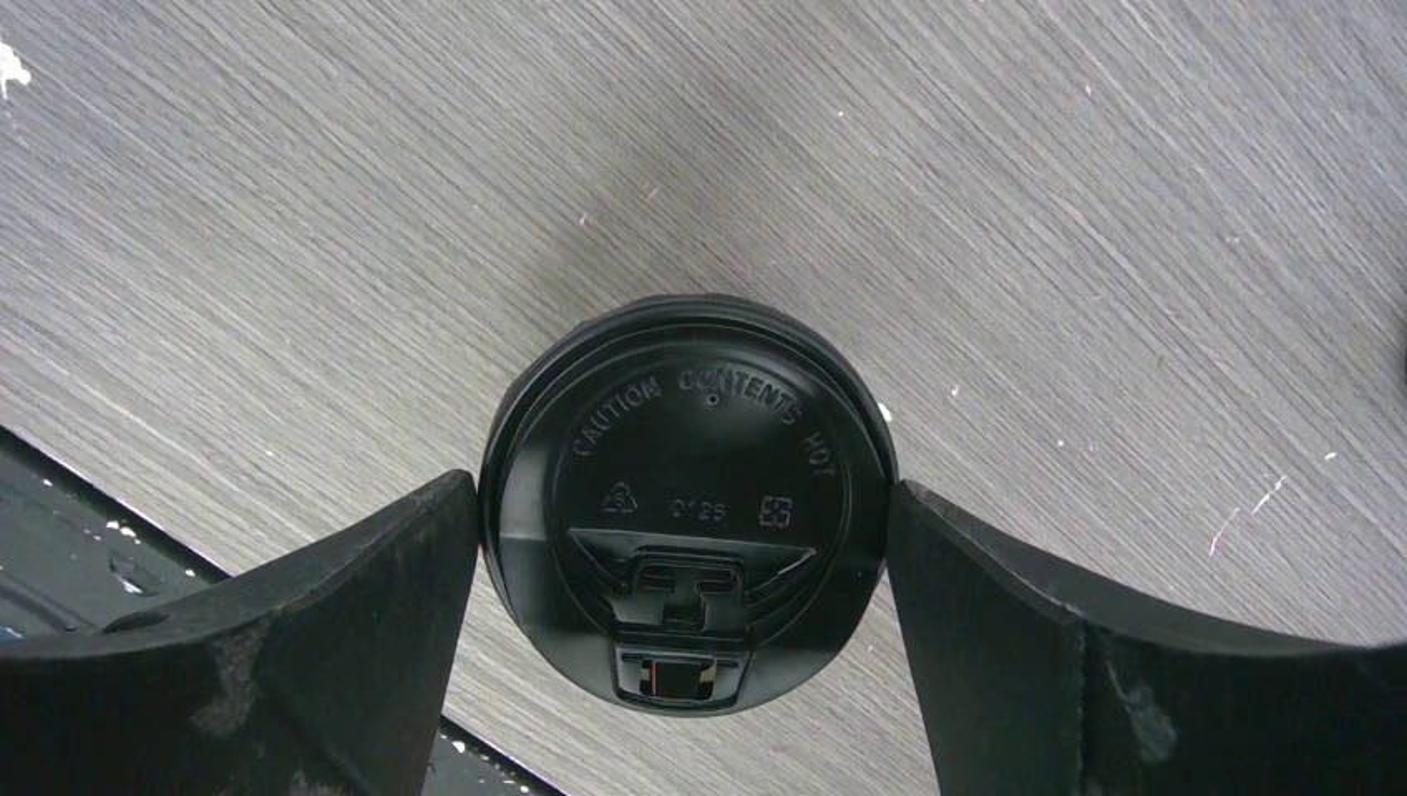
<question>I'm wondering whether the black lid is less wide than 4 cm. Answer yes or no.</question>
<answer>no</answer>
